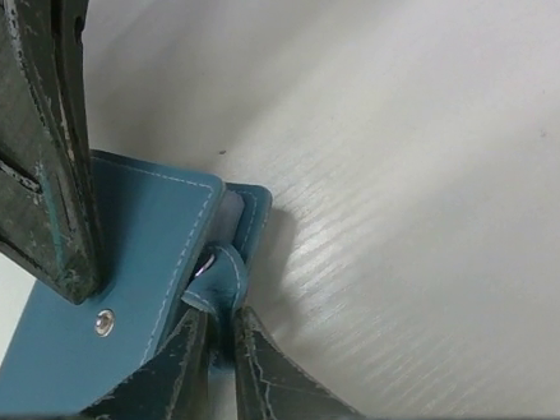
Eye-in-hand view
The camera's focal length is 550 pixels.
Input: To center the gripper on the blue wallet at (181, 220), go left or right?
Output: left
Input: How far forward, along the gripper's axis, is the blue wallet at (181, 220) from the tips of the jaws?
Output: 2.6 centimetres
